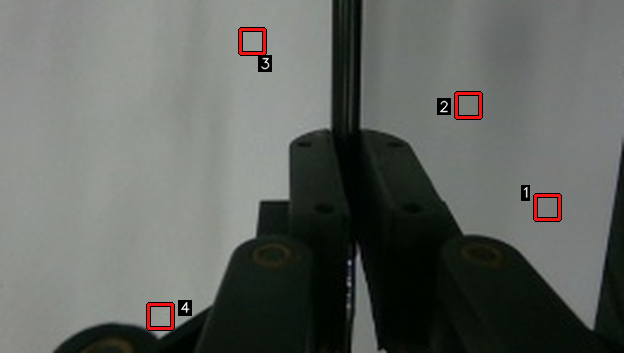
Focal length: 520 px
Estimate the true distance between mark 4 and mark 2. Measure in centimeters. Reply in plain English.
That's roughly 12.2 cm.

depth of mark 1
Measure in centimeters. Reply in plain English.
Its depth is about 17.8 cm.

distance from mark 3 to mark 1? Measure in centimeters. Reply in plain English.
Around 11.4 cm, point to point.

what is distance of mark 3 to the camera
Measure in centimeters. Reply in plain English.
Approximately 16.2 cm.

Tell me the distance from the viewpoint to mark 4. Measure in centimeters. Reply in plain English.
About 16.7 cm from the camera.

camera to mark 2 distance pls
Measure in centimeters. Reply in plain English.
The depth is 17.2 cm.

